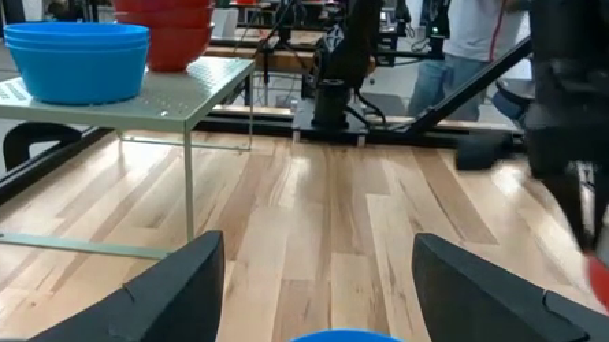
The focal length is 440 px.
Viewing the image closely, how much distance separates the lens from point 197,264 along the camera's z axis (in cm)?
8.3

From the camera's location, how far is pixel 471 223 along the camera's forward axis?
512mm

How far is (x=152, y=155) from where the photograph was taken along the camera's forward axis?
2.176 ft

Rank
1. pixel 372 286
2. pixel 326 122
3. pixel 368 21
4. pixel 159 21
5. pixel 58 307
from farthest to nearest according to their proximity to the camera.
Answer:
pixel 326 122
pixel 368 21
pixel 159 21
pixel 372 286
pixel 58 307

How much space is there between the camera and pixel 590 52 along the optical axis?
311 millimetres

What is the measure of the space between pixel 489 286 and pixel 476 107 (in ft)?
2.605

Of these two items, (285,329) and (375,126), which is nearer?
(285,329)

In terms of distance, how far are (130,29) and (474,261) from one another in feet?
1.330

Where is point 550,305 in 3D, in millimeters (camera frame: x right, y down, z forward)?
(39, 21, 71)

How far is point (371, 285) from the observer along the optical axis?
39.4 centimetres

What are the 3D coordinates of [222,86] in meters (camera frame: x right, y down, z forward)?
(-0.089, -0.090, 0.476)

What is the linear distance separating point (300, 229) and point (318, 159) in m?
0.219

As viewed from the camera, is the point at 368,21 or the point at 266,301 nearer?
the point at 266,301

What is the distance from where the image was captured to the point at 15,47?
13.25 inches

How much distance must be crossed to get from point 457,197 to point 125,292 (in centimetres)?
55.6

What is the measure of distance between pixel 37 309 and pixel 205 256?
327 millimetres

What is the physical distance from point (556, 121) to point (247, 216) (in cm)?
31.5

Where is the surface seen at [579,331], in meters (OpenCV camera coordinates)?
(0.039, 0.023, 0.063)

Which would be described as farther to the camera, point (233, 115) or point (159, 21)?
point (233, 115)

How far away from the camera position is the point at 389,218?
1.688ft

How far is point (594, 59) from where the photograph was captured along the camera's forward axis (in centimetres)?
31.2

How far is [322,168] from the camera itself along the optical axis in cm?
64.5

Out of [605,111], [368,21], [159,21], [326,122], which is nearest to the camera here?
[605,111]
